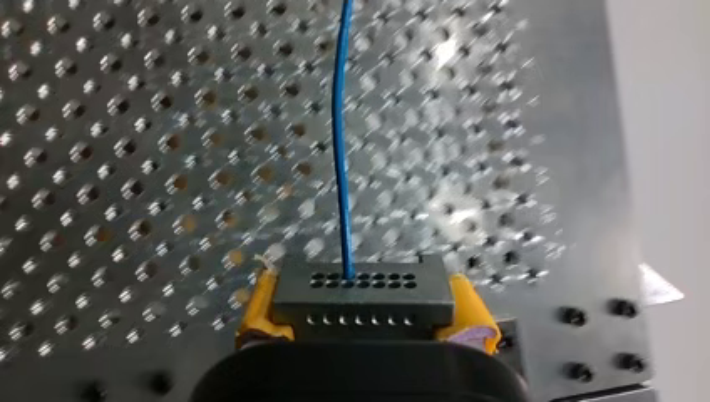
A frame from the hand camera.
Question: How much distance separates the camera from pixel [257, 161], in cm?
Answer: 24.5 cm

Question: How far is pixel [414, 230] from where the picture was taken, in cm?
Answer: 25.5 cm

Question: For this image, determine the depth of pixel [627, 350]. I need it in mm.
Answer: 269 mm

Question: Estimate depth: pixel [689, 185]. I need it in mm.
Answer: 276 mm

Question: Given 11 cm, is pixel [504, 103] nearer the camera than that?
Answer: no

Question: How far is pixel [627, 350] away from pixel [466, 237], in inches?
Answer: 4.2 in

